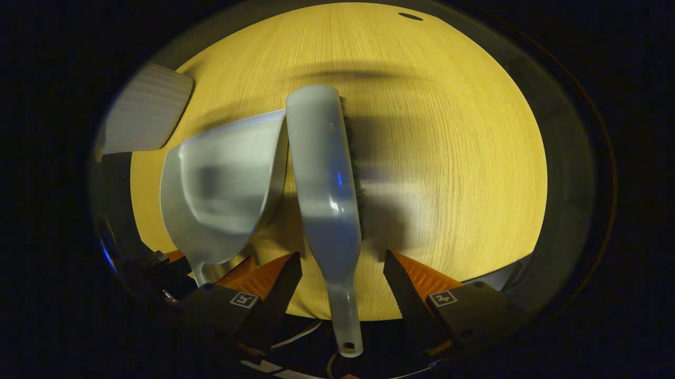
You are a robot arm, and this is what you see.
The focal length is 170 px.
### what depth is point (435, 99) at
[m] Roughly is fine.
0.11 m from the camera.

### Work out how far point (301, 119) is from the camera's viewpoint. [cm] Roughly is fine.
Maybe 10 cm.

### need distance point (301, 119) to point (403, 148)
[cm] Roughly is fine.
~8 cm

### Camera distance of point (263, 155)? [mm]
It's roughly 136 mm from the lens.

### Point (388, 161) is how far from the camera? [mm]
I'd estimate 127 mm.

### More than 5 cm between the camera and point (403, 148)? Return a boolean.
true

